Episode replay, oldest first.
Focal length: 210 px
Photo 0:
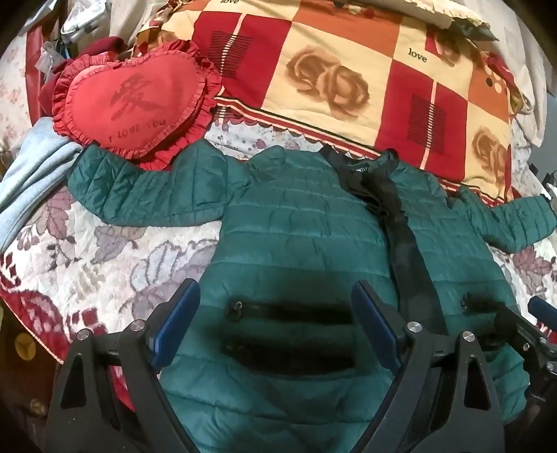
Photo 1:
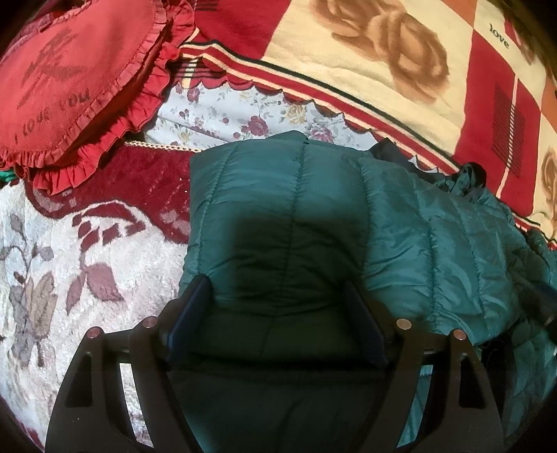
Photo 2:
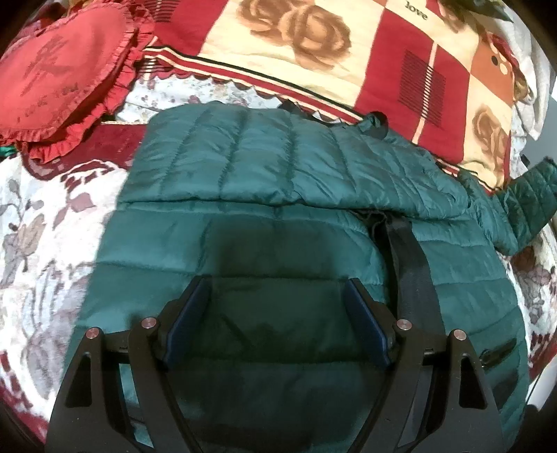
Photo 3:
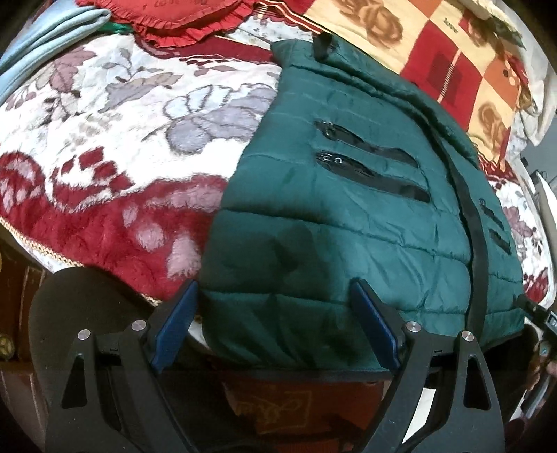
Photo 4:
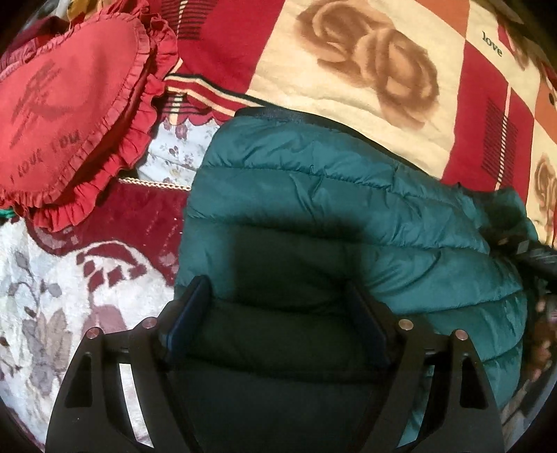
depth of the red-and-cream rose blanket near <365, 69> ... 19 cm
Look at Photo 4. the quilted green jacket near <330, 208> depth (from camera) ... 12 cm
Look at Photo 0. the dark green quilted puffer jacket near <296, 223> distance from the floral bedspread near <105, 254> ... 31 cm
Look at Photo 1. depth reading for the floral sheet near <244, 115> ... 22 cm
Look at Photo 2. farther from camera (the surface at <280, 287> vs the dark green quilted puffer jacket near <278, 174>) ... The dark green quilted puffer jacket near <278, 174>
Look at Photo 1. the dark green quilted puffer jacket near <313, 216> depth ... 11 cm
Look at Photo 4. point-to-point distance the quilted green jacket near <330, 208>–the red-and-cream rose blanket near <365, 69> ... 20 cm
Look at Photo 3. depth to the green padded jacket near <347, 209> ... 13 cm
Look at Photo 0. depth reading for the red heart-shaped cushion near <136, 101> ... 34 cm
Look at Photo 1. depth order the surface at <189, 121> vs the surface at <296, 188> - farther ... The surface at <189, 121>
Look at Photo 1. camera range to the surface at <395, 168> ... 15 cm
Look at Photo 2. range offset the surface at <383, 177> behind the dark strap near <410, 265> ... 4 cm
